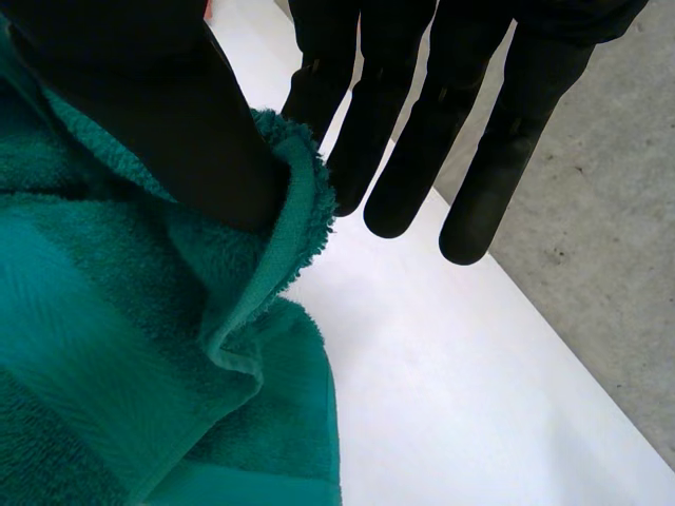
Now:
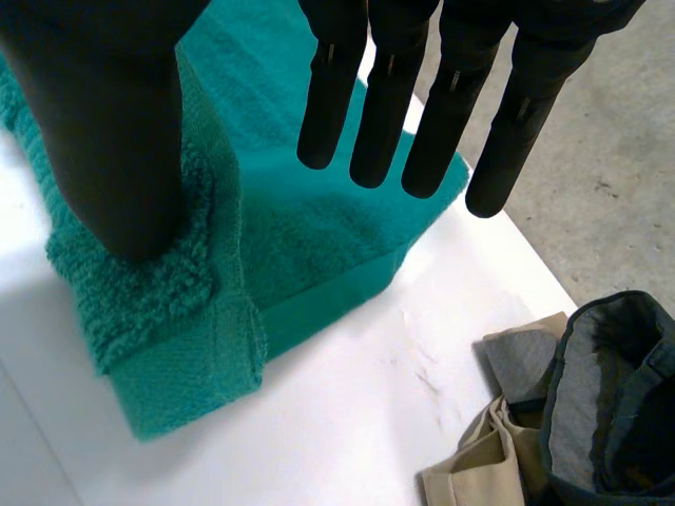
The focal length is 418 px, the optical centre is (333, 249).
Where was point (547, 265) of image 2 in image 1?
[642, 432]
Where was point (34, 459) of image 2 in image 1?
out of view
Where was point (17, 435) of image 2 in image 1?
out of view
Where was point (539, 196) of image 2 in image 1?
[628, 367]
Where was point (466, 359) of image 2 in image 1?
out of view
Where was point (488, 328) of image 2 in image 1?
out of view
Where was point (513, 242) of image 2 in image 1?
[608, 418]
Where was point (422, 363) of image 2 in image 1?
out of view
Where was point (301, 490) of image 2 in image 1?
out of view
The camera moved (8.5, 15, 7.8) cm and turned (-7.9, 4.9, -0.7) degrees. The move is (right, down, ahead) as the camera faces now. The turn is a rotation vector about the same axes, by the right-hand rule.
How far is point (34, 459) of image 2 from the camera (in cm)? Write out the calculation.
Match in image 1: out of view, so can't triangulate
Depth ~ 11.6 cm
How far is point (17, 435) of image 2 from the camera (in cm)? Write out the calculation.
Match in image 1: out of view, so can't triangulate
Depth ~ 11.6 cm
